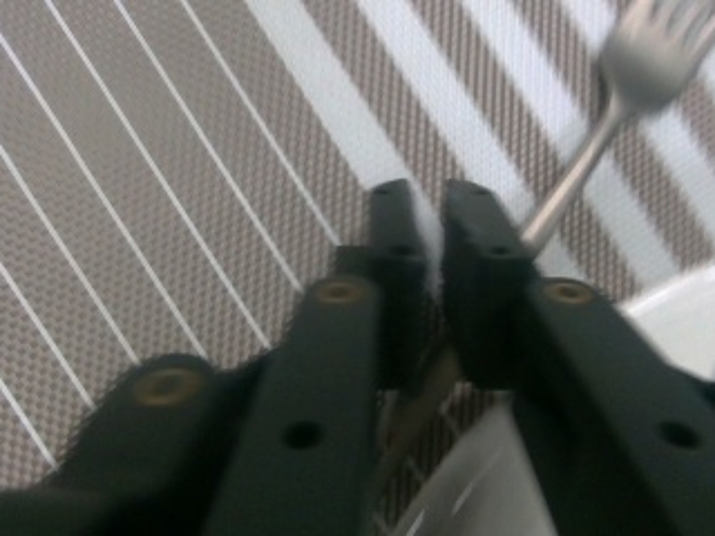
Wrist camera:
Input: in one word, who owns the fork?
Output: unknown
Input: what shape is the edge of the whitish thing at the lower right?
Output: smoothly curved
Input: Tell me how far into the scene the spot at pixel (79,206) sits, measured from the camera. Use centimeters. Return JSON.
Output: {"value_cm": 11.1}
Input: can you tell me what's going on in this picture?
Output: a dark gripper is over a silver fork on a striped grey-brown and white woven surface, with part of a whitish dish-like object at the lower right.
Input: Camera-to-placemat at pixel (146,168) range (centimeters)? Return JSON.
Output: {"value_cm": 11.2}
